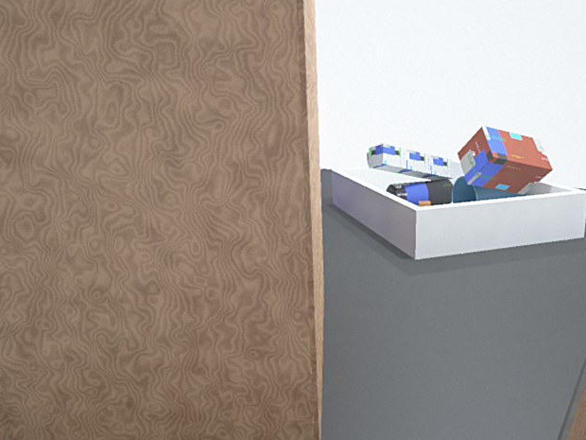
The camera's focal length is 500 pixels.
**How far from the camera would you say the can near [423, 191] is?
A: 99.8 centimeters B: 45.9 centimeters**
A

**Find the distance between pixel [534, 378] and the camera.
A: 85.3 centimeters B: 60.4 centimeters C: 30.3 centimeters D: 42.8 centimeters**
D

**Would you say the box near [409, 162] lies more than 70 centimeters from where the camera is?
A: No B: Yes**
B

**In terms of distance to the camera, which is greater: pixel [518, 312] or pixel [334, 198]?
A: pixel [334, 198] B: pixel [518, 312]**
A

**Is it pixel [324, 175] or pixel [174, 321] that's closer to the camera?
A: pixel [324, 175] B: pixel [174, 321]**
B

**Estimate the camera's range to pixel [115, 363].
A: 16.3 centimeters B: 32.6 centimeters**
B

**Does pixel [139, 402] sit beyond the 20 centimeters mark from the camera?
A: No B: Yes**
B

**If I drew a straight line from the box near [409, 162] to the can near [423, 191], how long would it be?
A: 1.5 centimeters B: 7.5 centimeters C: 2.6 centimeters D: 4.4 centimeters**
B

